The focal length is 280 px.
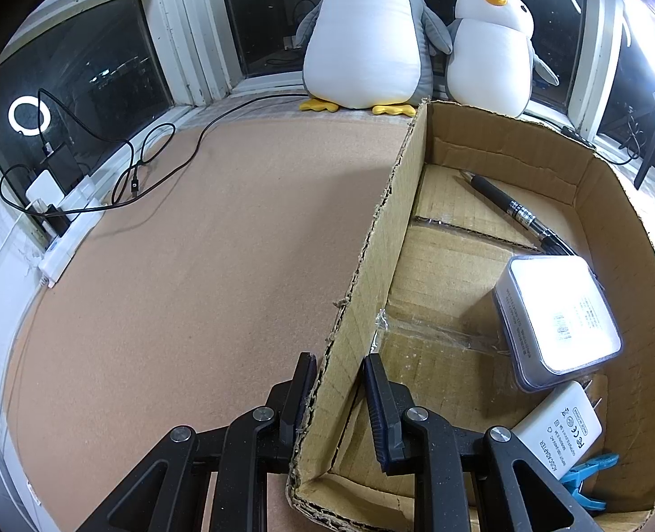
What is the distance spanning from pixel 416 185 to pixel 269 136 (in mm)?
202

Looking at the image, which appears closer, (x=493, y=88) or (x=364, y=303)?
(x=364, y=303)

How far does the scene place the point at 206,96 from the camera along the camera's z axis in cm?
45.4

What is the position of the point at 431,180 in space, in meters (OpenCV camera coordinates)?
(0.084, -0.071, 0.207)

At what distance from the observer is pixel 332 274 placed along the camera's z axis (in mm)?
170

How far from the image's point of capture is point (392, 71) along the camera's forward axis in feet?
0.893

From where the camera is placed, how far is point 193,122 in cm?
41.1

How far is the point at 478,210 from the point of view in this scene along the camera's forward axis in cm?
18.2

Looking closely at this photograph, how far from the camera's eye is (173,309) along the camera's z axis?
17.1 centimetres

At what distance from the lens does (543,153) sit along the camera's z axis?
168 mm

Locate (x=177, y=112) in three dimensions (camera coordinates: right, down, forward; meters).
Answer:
(-0.301, -0.312, 0.433)

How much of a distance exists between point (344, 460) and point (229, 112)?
487 millimetres

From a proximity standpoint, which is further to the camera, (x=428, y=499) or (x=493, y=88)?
(x=493, y=88)

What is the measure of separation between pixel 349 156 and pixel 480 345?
0.203 metres

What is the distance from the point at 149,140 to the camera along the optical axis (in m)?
0.381

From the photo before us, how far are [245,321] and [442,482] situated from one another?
137 millimetres

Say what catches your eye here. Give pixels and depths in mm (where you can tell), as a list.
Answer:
- power strip (65, 247)
- cardboard box (374, 261)
- white case (557, 314): 100 mm
- blue clip (584, 473)
- white adapter (557, 429): 69 mm
- black pen (514, 208): 168 mm
